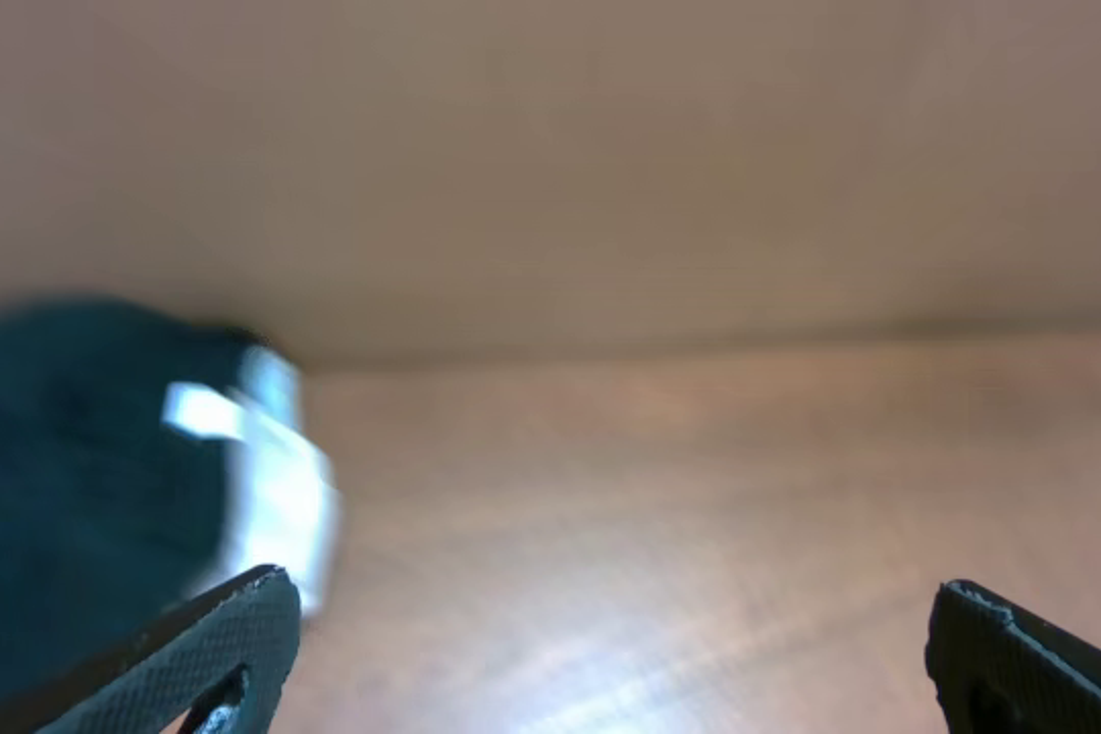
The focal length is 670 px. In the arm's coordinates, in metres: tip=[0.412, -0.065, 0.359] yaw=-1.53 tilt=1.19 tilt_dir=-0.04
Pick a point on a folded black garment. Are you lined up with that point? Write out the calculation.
Folded black garment: pixel (66, 469)
Where the gripper would land if lowered vertically: below the image
Error right in the image ≈ -0.247 m
Error up in the image ≈ 0.151 m
Image right, in the arm's axes = (cos(yaw), sin(yaw)) = (cos(-1.53), sin(-1.53)) = (0.041, -0.999)
Image up, in the arm's axes = (-sin(yaw), cos(yaw)) = (0.999, 0.041)
Move = error right × image right + error up × image up = -0.247 × (0.041, -0.999) + 0.151 × (0.999, 0.041) = (0.141, 0.253) m
New position = tip + move = (0.412, -0.065) + (0.141, 0.253) = (0.553, 0.188) m
Length of the move = √(0.141² + 0.253²) = 0.290 m
Lined up (within 0.02 m)? 0.290 ≥ 0.02, so no
